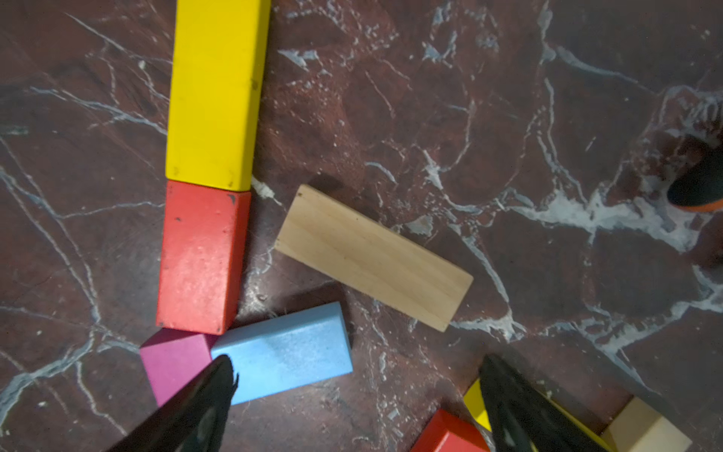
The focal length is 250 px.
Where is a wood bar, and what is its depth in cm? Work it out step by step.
Pixel: (371, 257)
Endpoints: (287, 215), (461, 302)
Size in the image = sqrt((461 - 287)**2 + (302 - 215)**2) = 195 px
True size ~ 8.9 cm
Depth = focal length * true size / size in the image = 250 * 8.9 / 195 = 11.4 cm
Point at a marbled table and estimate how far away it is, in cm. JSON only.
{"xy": [548, 117], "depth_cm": 12.6}
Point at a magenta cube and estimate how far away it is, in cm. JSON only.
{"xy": [172, 360], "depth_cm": 11.4}
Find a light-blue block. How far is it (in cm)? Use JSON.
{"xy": [281, 353], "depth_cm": 11.8}
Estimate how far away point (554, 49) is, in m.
0.121
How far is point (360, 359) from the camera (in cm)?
13.8
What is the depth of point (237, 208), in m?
0.107
